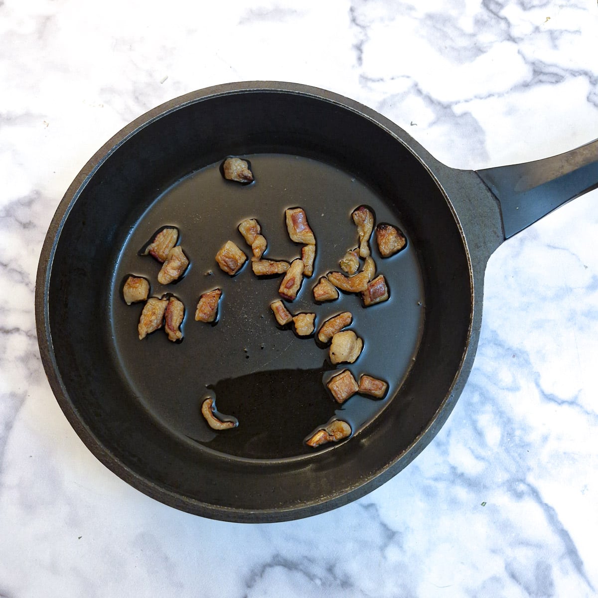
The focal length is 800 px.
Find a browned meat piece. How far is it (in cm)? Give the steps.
Location: (364, 228)
Endpoints: (362, 206), (365, 257)
Size in pixels = √((365 - 362)² + (257 - 206)²) = 51 px
True size ≈ 3.4 cm
Depth = focal length · true size / size in pixels = 800 · 3.4 / 51 = 53.3 cm
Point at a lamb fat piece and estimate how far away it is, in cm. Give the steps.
Location: (174, 319)
Endpoints: (173, 341), (175, 297)
Size in pixels = √((175 - 173)² + (341 - 297)²) = 44 px
True size ≈ 2.9 cm
Depth = focal length · true size / size in pixels = 800 · 2.9 / 44 = 52.7 cm
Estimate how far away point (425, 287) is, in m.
0.536
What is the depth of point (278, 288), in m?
0.529
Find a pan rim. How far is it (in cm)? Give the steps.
Location: (47, 332)
Endpoints: (188, 93), (262, 518)
Size in pixels = √((262 - 188)² + (518 - 93)²) = 431 px
True size ≈ 25.5 cm
Depth = focal length · true size / size in pixels = 800 · 25.5 / 431 = 47.3 cm
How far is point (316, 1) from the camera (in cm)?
56.3
